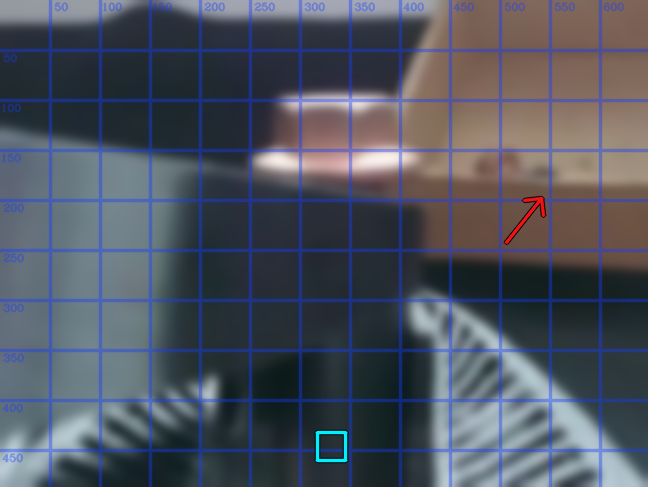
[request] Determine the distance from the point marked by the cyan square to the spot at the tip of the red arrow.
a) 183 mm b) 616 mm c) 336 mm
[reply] a) 183 mm
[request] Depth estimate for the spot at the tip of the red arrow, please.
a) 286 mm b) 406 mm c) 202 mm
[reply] a) 286 mm
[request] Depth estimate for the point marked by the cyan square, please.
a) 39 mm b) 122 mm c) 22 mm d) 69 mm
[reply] b) 122 mm
